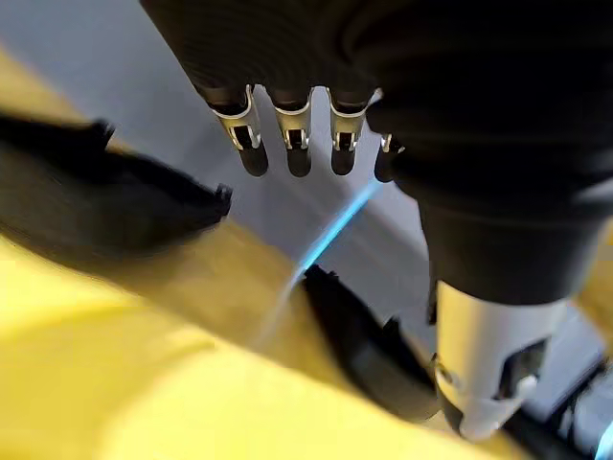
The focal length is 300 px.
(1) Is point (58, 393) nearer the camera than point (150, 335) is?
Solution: Yes
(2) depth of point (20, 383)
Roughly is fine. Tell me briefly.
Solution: In camera coordinates, point (20, 383) has a depth of 0.10 meters.
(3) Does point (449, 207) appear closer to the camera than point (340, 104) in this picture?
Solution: Yes
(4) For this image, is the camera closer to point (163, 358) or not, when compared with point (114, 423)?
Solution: No
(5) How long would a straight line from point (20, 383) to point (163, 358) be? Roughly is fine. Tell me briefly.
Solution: Taking depth into account, point (20, 383) and point (163, 358) are 0.05 meters apart.
